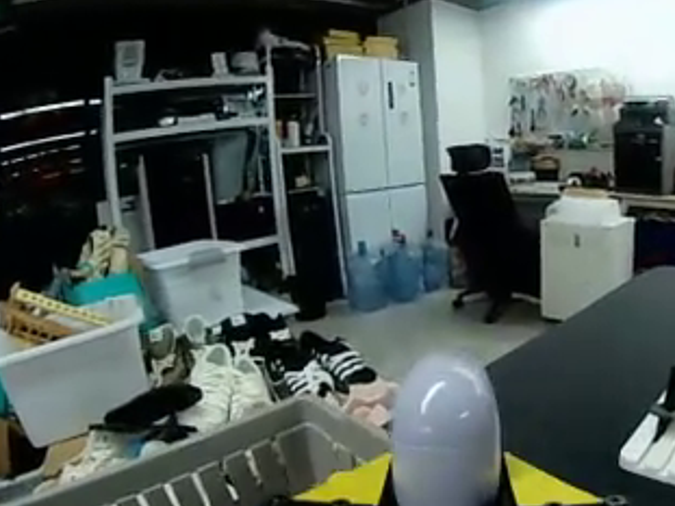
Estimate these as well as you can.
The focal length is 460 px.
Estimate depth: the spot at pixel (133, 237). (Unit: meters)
2.82

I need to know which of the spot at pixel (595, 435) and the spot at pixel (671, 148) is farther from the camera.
spot at pixel (671, 148)

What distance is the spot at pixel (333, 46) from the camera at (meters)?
3.39

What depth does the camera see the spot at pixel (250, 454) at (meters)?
0.28

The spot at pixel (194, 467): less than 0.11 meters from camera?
No.

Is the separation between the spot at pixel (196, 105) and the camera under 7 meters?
Yes.

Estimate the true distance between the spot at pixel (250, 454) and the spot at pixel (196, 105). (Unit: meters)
3.44

